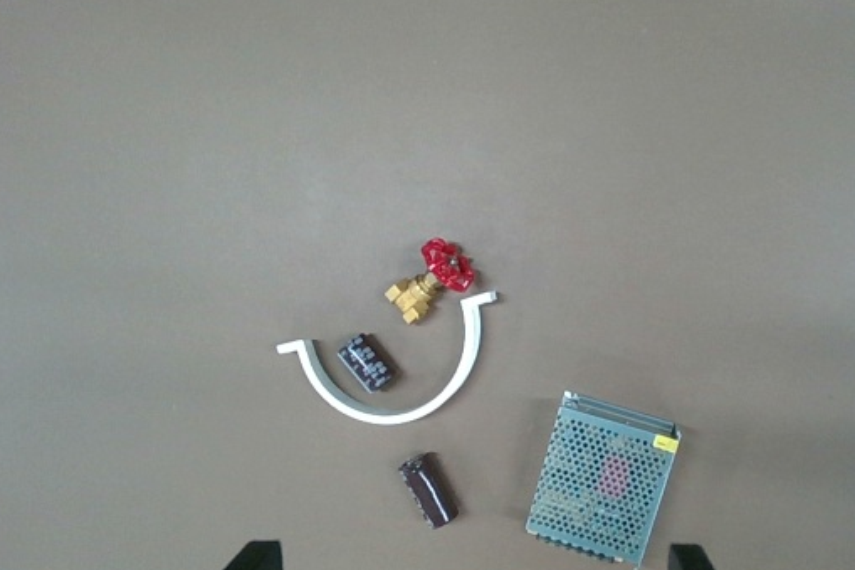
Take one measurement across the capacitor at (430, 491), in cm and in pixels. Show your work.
Actual size ≈ 6.4 cm
Opposite edges: (414, 458), (447, 524)
Size in the image = √((447 - 414)² + (524 - 458)²) = 74 px
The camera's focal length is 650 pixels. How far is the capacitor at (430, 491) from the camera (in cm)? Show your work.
Depth = focal length × actual size / size in the image = 650 × 6.4 / 74 = 56.2 cm
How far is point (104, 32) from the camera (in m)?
0.596
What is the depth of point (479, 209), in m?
0.563
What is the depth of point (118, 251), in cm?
61.3
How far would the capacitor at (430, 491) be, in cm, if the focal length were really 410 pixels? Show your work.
Depth = focal length × actual size / size in the image = 410 × 6.4 / 74 = 35.5 cm
